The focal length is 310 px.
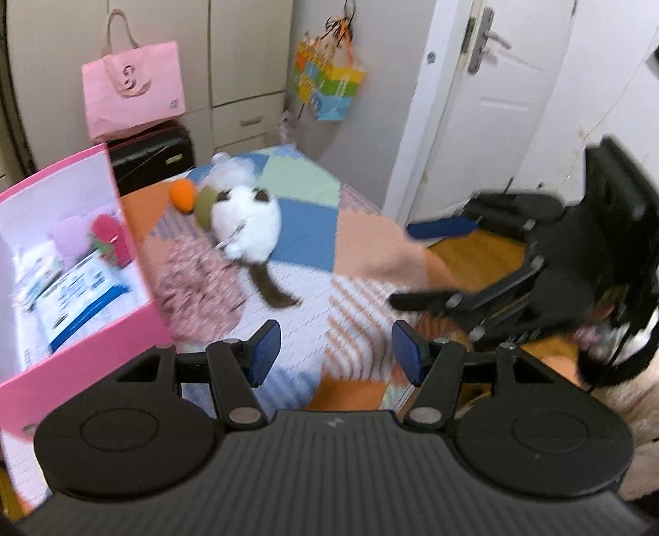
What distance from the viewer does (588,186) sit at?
16.2 centimetres

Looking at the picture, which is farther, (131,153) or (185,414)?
(131,153)

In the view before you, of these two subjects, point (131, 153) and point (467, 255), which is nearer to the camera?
point (131, 153)

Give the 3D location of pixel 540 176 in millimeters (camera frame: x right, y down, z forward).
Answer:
(1124, -424, 1348)

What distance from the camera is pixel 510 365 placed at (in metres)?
0.080

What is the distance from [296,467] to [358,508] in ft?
0.044

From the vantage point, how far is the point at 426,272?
0.372 metres

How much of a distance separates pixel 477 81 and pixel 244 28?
32.78 inches

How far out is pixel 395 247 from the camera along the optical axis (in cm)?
39.5

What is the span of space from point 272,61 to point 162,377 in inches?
50.72

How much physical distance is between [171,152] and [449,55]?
853 millimetres

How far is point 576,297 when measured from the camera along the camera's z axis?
0.135m

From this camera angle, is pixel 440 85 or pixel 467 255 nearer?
pixel 440 85

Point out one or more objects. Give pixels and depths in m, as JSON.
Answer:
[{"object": "pink box", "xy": [82, 342], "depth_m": 0.137}, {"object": "red plush", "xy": [109, 236], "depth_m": 0.277}, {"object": "purple plush", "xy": [72, 238], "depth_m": 0.280}, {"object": "white door", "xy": [486, 102], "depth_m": 0.868}, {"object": "orange ball", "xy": [183, 195], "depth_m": 0.371}, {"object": "colourful bag", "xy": [330, 86], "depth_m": 0.820}]

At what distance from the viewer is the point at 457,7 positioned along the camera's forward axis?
56.6cm

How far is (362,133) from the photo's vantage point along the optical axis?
95.3cm

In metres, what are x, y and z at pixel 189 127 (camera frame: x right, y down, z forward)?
(-0.542, -0.482, 1.008)

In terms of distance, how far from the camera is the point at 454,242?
58.20 inches
